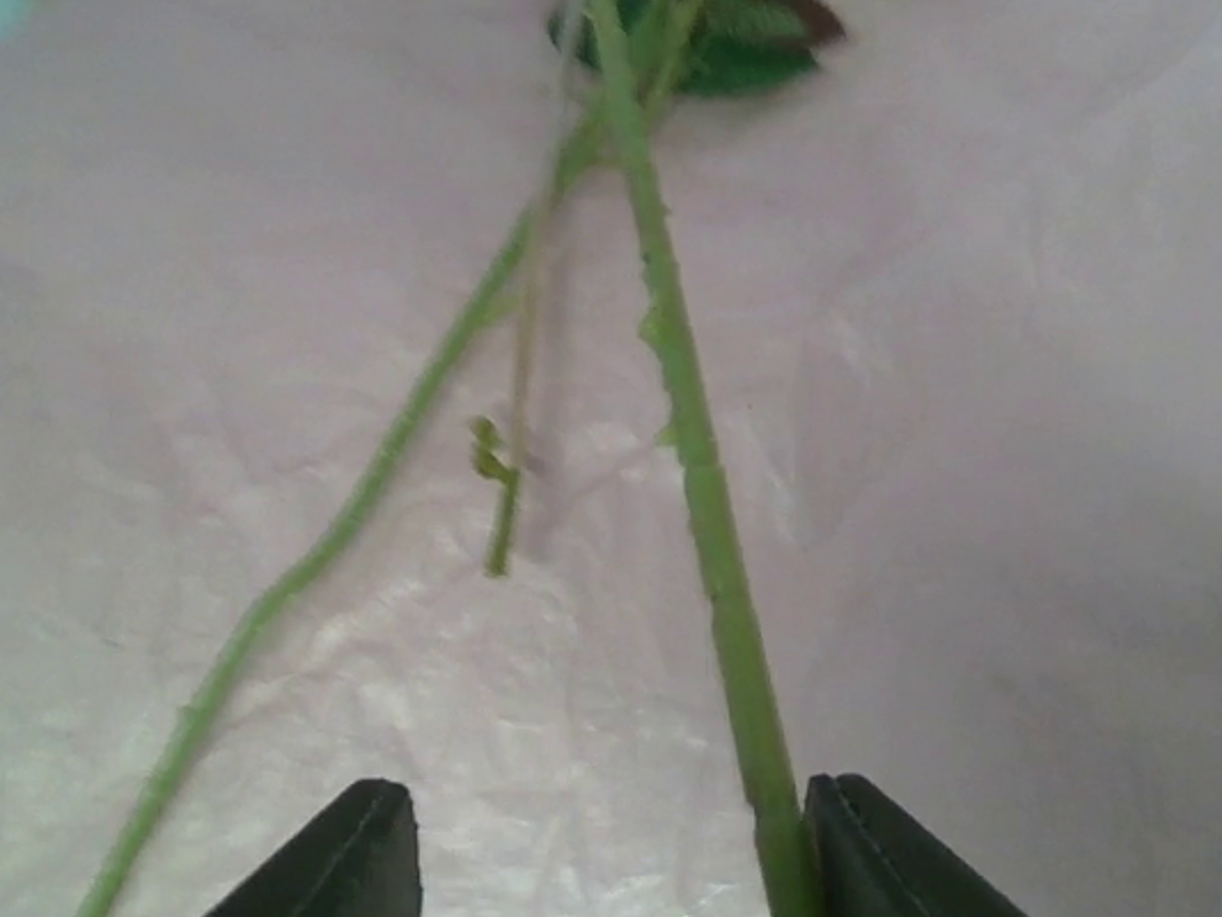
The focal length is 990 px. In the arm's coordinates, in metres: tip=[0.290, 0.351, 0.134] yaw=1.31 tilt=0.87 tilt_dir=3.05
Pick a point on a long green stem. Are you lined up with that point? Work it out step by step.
Long green stem: at (757, 723)
Spot straight below the gripper: (746, 869)
Error right in the image ≈ 0.005 m
Error up in the image ≈ 0.028 m
Image right, in the arm's axes = (cos(yaw), sin(yaw)) = (cos(1.31), sin(1.31)) = (0.258, 0.966)
Image up, in the arm's axes = (-sin(yaw), cos(yaw)) = (-0.966, 0.258)
Move = error right · image right + error up · image up = 0.005 · (0.258, 0.966) + 0.028 · (-0.966, 0.258) = (-0.026, 0.012) m
Target = tip + move = (0.290, 0.351) + (-0.026, 0.012) = (0.264, 0.363) m
Distance to move = √((-0.026)² + 0.012²) = 0.029 m
Lined up (within 0.02 m)? 0.029 ≥ 0.02, so no
